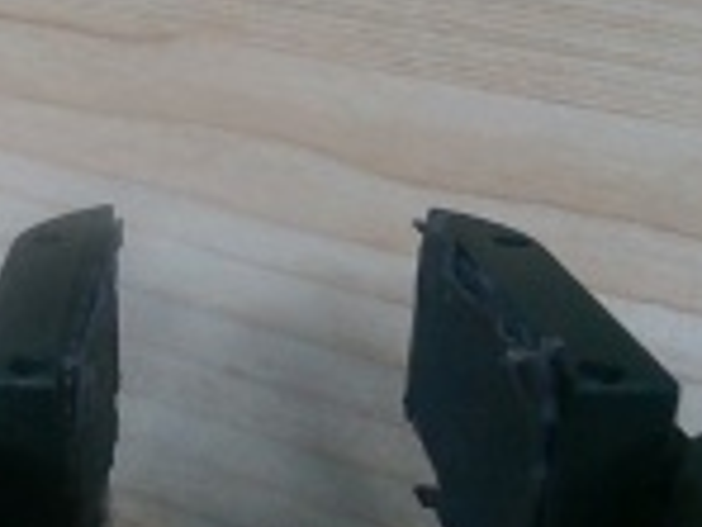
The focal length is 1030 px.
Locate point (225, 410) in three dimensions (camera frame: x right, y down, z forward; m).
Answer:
(-0.015, 0.018, 0.125)

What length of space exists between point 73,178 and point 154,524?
0.170 feet

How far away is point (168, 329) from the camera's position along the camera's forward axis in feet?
0.428

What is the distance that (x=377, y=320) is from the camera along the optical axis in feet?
0.439

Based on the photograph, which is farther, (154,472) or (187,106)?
(187,106)

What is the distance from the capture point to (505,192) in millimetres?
147

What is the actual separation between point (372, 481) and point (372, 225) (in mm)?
36

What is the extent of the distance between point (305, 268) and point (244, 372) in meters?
0.017

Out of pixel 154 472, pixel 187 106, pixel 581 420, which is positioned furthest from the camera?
pixel 187 106

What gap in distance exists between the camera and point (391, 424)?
12.6cm

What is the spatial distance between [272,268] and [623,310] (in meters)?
0.045

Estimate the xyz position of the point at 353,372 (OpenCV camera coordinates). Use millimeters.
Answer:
(0, 13, 130)

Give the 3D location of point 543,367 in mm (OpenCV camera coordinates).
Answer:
(13, 7, 77)

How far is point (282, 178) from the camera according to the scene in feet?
0.476

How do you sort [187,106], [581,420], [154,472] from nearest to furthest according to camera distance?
1. [581,420]
2. [154,472]
3. [187,106]

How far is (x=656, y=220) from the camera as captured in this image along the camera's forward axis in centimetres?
14.7

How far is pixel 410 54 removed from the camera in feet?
0.524

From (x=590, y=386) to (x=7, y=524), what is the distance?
0.136 ft

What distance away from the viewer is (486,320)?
8.5 centimetres

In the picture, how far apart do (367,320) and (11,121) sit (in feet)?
0.197

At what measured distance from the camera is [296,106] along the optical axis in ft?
0.499
